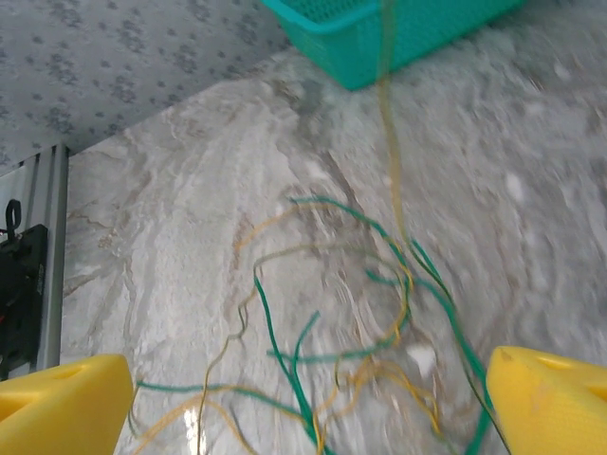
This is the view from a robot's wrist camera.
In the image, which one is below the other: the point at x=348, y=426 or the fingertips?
the point at x=348, y=426

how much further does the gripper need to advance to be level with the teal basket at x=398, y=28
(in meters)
about 0.412 meters

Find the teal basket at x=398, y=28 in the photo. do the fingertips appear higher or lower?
lower

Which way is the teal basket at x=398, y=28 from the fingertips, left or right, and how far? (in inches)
right by 4.3 inches

